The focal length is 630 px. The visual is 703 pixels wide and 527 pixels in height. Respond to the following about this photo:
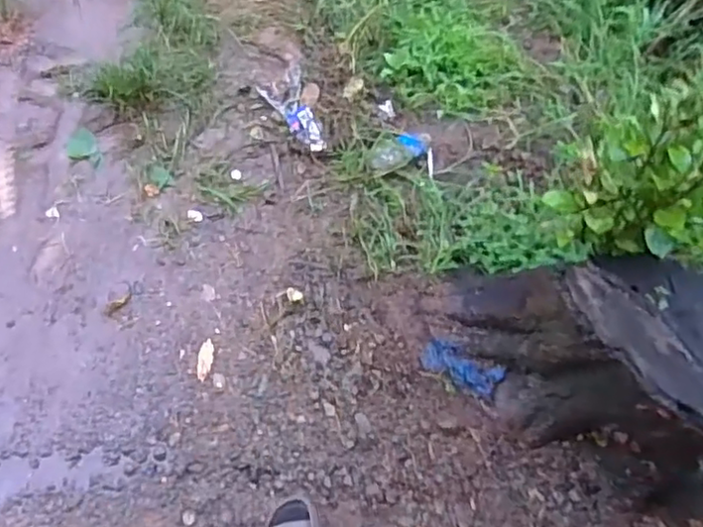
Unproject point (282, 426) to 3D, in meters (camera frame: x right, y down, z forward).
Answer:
(-0.156, 0.348, 1.369)

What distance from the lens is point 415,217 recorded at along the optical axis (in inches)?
63.65

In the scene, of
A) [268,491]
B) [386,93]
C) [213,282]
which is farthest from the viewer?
[386,93]

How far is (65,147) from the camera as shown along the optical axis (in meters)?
1.57

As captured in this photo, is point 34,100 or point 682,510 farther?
point 34,100

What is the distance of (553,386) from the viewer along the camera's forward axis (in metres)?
1.35

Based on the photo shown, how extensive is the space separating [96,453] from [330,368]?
1.760 ft

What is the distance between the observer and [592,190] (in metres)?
1.27

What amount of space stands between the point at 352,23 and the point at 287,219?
656 millimetres

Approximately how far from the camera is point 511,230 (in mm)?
1549

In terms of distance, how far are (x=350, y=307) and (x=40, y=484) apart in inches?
30.47

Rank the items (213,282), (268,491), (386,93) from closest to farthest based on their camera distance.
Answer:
(268,491) → (213,282) → (386,93)

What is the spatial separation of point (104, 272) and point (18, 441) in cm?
41.5

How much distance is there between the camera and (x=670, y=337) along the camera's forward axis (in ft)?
4.07

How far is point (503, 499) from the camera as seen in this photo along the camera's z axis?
1363 millimetres

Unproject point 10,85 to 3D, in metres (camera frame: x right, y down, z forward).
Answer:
(-0.964, -0.502, 1.625)

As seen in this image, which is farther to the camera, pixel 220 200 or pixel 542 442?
pixel 220 200

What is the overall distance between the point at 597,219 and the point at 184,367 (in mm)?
917

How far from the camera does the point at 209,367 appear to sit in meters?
1.40

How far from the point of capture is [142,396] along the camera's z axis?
1.36m

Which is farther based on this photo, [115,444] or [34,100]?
[34,100]

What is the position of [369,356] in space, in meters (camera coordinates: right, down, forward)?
(0.031, 0.203, 1.437)

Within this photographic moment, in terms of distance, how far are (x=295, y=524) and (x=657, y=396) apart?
680 mm
